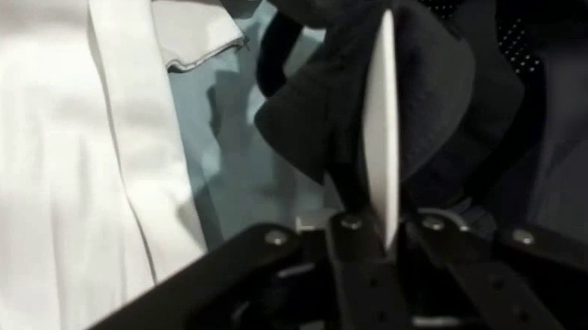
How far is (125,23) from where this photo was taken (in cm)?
26.2

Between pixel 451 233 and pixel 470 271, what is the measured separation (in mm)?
23

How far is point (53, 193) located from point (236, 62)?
128 millimetres

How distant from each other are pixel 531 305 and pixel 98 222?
22.3 cm

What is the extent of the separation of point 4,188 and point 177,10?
0.459 ft

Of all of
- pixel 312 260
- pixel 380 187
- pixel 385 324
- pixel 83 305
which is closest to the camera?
pixel 385 324

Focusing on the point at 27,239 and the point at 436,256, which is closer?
the point at 436,256

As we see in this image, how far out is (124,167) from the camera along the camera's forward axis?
0.277 m

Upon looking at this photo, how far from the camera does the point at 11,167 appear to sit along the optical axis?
0.859 feet

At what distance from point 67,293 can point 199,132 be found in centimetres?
10.8

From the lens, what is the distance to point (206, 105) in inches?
12.23

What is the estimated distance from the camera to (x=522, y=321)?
91 mm

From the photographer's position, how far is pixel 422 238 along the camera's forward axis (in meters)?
0.128

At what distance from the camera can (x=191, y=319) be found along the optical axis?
95mm

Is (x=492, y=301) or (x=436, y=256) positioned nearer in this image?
(x=492, y=301)

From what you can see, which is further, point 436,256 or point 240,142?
point 240,142

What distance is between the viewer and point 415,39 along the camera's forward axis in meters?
0.148

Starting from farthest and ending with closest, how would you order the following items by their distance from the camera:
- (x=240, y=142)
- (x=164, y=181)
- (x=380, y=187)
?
(x=240, y=142)
(x=164, y=181)
(x=380, y=187)

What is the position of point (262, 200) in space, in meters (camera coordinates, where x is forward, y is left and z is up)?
(0.303, 0.018, -0.020)

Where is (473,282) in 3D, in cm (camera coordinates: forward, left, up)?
(10.2, -3.3, -2.2)

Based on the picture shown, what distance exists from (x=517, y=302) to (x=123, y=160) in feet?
0.726

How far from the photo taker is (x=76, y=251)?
0.263 meters

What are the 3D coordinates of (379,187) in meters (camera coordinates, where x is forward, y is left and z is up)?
(0.139, -0.021, -0.006)
